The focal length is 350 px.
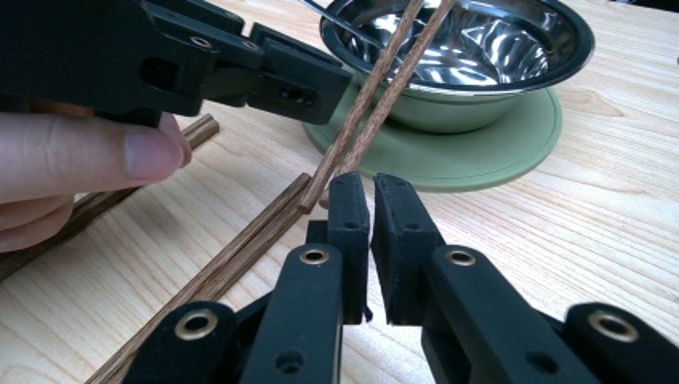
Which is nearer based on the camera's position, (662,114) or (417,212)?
(417,212)

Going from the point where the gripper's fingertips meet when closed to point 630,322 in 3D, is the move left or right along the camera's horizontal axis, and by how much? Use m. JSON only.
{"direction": "right", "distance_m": 0.037}

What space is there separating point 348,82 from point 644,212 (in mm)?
152

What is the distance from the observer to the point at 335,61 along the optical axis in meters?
0.140

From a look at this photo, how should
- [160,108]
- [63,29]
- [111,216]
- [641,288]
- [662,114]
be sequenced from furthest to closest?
[662,114] > [111,216] > [641,288] > [160,108] > [63,29]

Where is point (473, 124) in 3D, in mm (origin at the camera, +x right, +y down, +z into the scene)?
(71, -36, 183)

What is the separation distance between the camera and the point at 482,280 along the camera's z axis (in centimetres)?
6.3

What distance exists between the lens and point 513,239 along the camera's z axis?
0.156m

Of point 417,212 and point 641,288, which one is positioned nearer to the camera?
point 417,212

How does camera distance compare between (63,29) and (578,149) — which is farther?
(578,149)

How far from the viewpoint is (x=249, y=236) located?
6.13 inches

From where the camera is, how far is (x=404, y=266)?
0.076m

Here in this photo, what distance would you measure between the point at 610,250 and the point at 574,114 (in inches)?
3.85

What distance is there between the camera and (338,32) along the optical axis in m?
0.186

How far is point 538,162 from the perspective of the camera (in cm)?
18.2

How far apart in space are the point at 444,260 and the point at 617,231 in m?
0.137

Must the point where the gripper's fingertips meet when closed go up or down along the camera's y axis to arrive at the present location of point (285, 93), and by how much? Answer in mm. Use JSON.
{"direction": "up", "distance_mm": 42}

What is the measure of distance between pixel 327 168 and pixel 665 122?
0.214 meters

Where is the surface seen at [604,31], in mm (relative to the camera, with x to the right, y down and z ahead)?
(213, -129, 277)

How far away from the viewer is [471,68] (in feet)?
0.703

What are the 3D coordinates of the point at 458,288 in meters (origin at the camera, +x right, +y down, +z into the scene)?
(0.021, 0.017, 0.061)

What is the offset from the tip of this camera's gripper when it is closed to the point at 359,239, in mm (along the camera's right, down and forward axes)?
(-4, 4, -37)

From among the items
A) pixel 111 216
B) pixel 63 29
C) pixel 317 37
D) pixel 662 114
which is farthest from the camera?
pixel 317 37

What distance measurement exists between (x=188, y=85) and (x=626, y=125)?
23.6 cm

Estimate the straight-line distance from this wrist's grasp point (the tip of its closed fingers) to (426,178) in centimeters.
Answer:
7.4

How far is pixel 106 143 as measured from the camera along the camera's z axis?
100 mm
